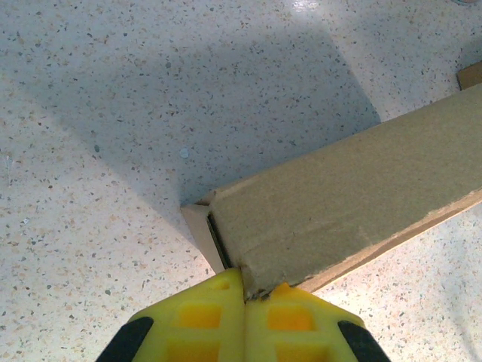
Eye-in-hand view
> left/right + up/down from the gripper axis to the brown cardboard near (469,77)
22.5cm to the right, then 3.2cm up
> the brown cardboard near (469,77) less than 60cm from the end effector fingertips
yes
